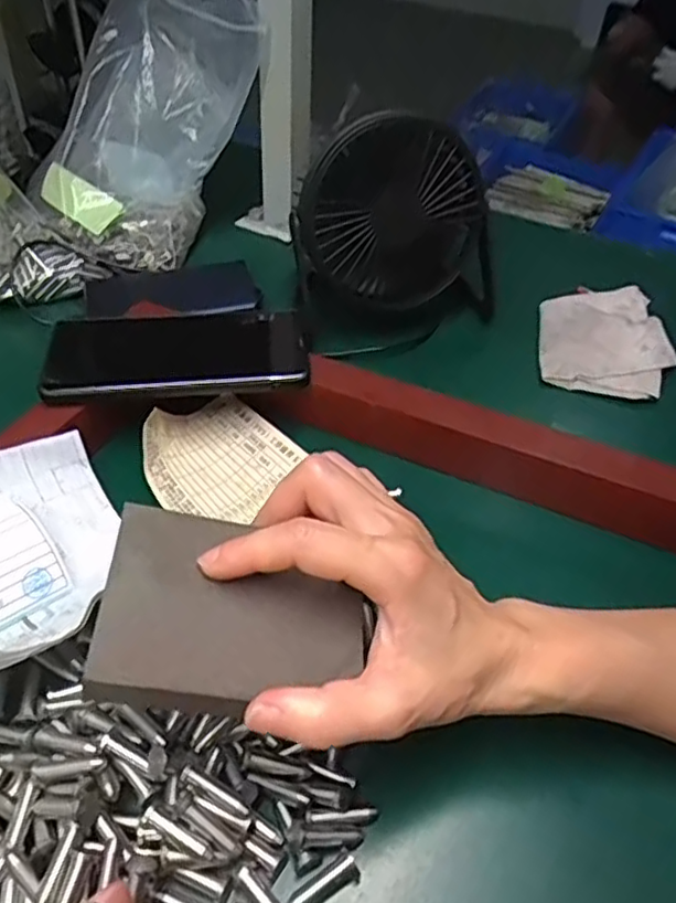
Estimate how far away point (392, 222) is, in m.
0.445
